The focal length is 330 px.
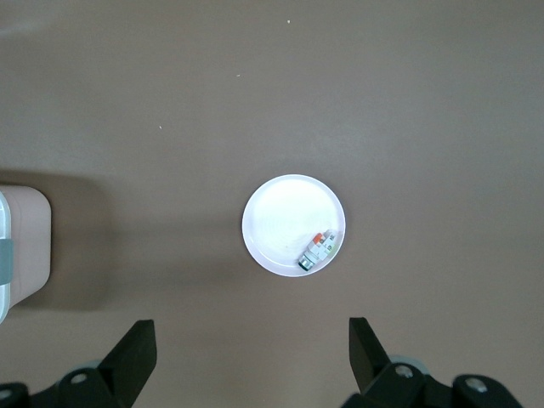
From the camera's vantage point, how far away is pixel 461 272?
24.13 inches

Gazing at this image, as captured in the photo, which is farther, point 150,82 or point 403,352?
point 403,352

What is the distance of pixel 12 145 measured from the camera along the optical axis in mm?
593

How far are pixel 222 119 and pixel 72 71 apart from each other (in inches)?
11.03

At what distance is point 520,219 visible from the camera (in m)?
0.604

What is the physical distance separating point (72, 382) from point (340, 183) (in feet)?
1.770

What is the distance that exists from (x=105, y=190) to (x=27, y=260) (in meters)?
0.164

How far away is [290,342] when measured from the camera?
62.5 centimetres

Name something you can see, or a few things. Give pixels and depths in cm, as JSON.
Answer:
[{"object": "whitish-grey component", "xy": [316, 251], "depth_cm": 57.8}, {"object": "pink-white plate", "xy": [280, 222], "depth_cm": 60.3}]

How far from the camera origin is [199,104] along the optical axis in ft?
1.926

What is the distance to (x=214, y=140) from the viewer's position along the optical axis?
59.3 cm

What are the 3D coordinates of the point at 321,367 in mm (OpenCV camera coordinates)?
(92, 312, 629)

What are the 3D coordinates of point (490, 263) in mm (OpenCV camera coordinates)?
(407, 108, 611)

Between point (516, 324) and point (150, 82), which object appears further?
point (516, 324)

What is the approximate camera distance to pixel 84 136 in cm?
59.2

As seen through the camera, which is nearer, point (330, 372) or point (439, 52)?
point (439, 52)

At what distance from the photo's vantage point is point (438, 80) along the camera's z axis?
22.95 inches

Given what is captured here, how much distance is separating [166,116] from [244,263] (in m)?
0.302
